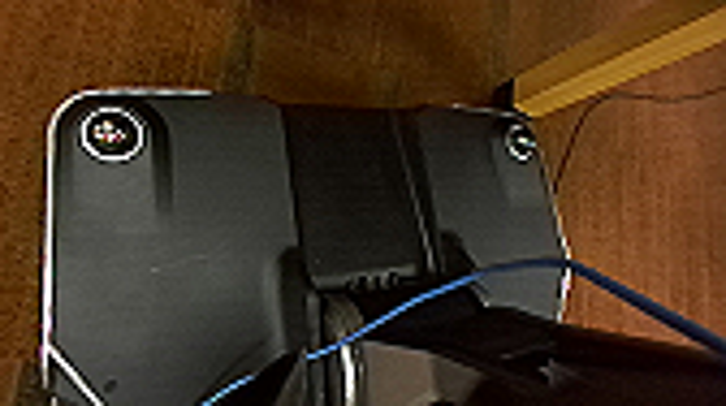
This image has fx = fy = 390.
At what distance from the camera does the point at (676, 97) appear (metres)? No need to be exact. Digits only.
1.38
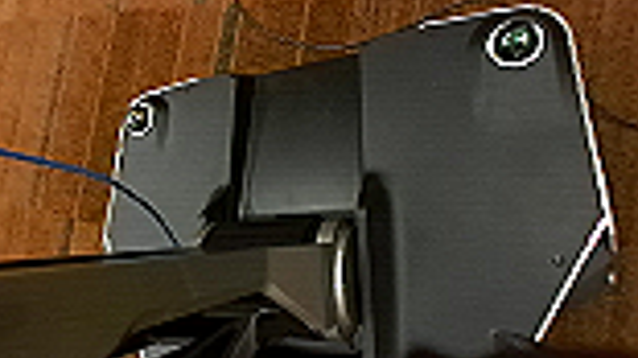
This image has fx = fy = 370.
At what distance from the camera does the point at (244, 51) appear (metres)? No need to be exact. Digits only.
0.85
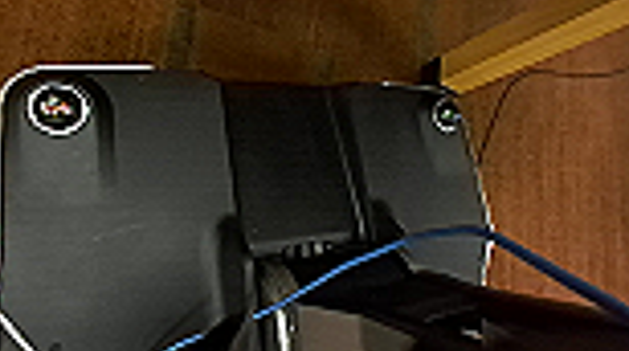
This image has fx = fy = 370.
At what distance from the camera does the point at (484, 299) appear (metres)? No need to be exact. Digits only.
0.29
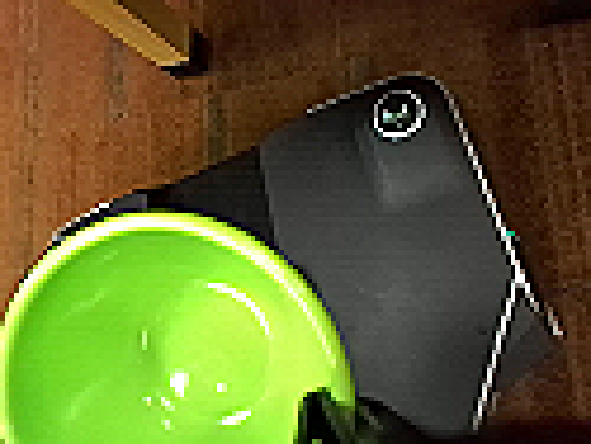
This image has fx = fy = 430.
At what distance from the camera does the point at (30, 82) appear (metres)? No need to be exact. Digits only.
1.12
